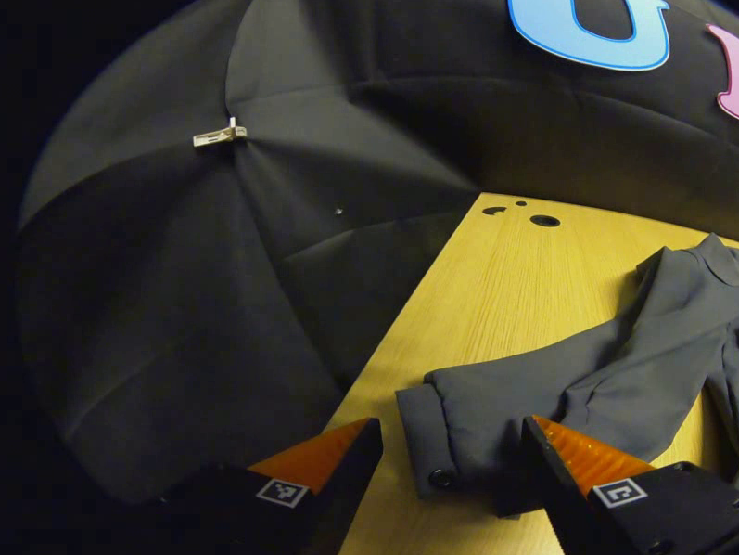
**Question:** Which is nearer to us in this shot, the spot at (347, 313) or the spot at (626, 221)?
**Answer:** The spot at (626, 221)

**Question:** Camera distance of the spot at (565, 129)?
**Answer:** 37.0cm

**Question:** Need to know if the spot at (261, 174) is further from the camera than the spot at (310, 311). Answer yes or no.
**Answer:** No

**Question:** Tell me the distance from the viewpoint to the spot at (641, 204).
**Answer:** 38.6cm

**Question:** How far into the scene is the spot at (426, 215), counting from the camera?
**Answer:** 58.1cm

